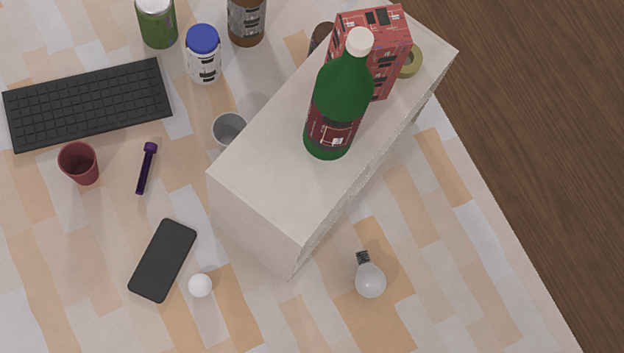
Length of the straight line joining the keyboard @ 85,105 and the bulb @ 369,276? ~63 centimeters
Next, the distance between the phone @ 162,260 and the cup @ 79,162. ~25 centimeters
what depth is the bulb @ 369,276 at ~125 centimeters
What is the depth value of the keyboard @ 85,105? ~134 centimeters
